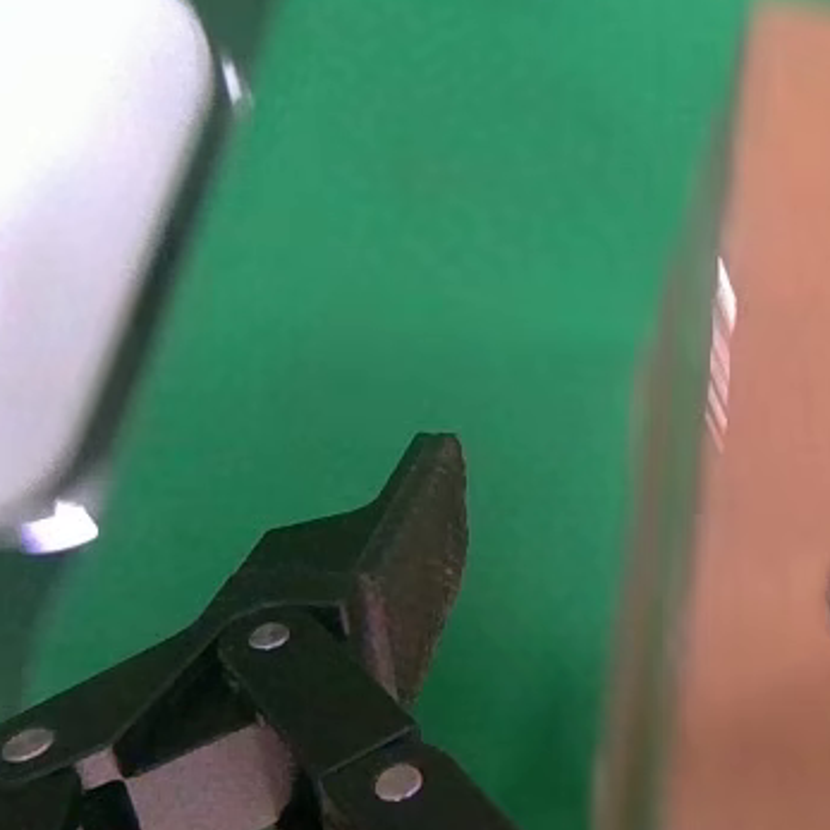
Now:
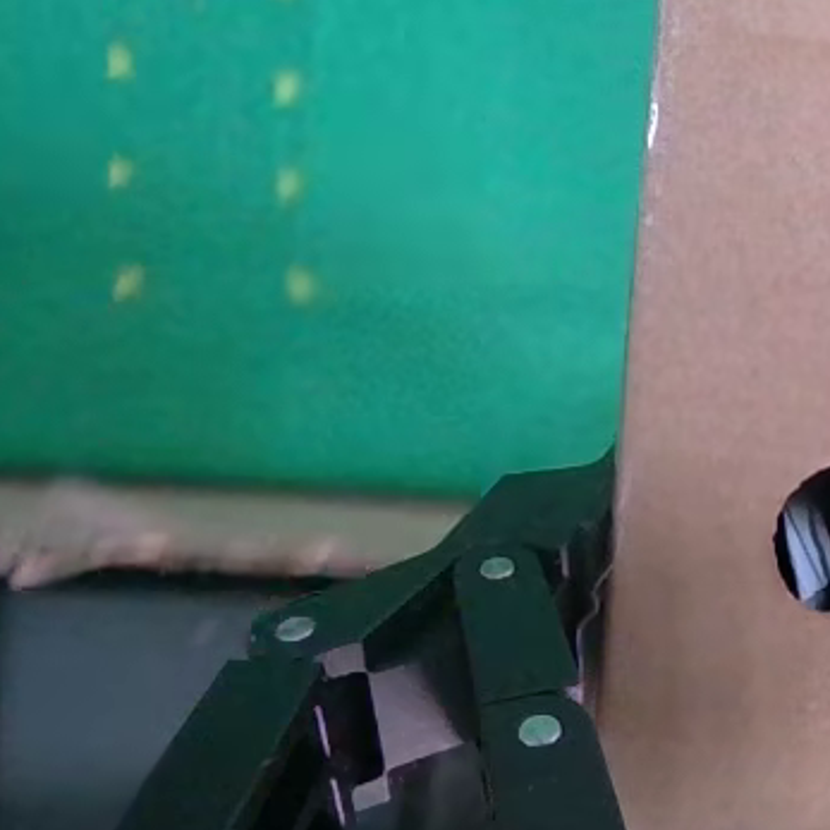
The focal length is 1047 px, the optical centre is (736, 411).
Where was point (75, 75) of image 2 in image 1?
[581, 501]
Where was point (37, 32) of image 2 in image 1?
[548, 448]
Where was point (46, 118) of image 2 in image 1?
[542, 554]
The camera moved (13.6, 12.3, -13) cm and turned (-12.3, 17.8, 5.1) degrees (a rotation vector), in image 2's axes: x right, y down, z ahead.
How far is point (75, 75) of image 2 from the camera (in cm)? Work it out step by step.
Match in image 1: (581, 501)
Lens distortion: too large to triangulate
Estimated depth ~ 49.6 cm
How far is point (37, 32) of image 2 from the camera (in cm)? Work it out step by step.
Match in image 1: (548, 448)
Lens distortion: too large to triangulate
Estimated depth ~ 49.2 cm
